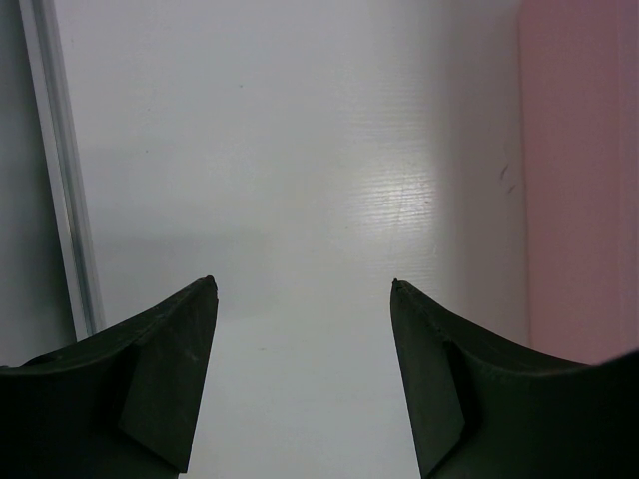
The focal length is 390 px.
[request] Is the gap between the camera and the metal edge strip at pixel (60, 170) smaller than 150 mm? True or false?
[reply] false
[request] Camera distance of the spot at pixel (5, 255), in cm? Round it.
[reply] 31 cm
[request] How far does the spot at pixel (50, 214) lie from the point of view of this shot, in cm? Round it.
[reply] 32 cm
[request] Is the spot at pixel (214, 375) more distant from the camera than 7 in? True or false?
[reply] true
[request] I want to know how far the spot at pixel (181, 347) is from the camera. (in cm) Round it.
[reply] 11 cm
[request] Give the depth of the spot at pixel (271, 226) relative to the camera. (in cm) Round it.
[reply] 32 cm
